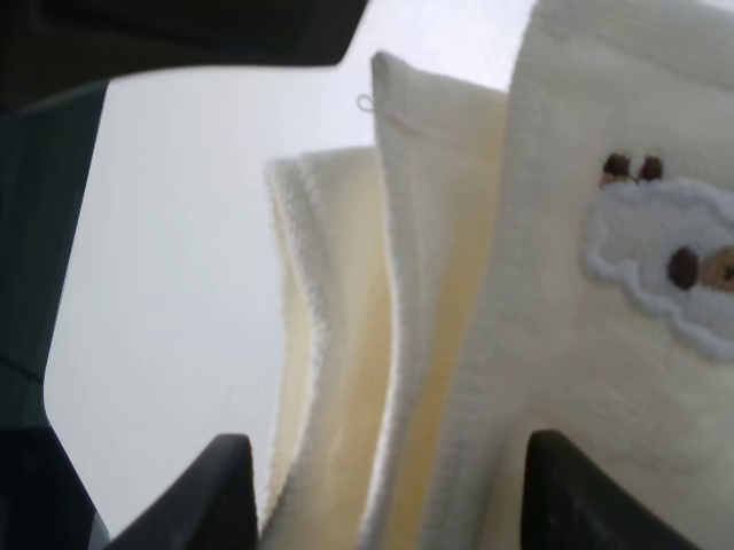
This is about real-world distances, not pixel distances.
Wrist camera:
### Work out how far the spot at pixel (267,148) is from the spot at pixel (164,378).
Approx. 14 cm.

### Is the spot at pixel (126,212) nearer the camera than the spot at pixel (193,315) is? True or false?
False.

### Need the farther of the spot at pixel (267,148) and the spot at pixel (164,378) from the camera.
The spot at pixel (164,378).

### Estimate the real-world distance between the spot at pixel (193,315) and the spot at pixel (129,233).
Approx. 9 cm.

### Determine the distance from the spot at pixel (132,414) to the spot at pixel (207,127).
Approx. 17 cm.

